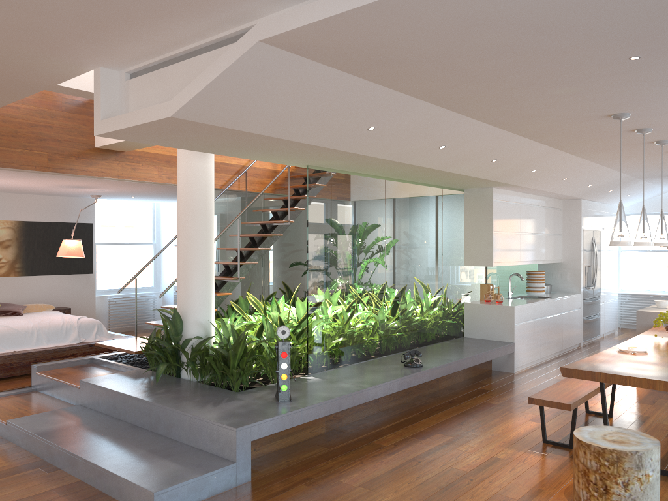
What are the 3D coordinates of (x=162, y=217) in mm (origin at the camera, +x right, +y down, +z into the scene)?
(-3262, -625, 10978)

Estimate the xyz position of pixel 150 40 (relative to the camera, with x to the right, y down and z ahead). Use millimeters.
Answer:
(-1045, -1197, 3291)

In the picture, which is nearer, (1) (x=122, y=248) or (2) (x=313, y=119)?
(2) (x=313, y=119)

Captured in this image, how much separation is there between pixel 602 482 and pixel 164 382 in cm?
341

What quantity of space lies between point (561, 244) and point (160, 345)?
647 centimetres

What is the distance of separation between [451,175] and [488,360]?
6.91 feet

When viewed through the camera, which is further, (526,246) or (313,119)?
(526,246)

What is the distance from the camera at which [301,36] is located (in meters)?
2.73

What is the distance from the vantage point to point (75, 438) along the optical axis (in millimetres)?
4151

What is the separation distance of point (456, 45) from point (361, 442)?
119 inches

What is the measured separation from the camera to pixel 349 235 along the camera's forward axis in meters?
5.66

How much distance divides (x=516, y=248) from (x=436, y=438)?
149 inches

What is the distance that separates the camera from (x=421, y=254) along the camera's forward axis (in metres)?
6.66

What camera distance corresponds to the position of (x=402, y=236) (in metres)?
6.36

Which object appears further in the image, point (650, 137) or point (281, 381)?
point (650, 137)

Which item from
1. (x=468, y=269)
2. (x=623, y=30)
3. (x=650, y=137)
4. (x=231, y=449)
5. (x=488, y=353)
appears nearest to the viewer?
(x=623, y=30)

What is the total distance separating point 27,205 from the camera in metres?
9.00

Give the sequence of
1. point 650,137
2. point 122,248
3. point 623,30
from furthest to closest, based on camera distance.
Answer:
point 122,248 → point 650,137 → point 623,30

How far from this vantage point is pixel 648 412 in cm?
534

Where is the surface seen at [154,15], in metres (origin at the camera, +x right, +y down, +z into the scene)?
(-0.91, -1.19, 2.94)

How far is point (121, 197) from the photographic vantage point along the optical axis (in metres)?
9.56

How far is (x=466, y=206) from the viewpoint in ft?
24.3

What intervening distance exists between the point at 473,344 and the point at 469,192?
6.34 feet
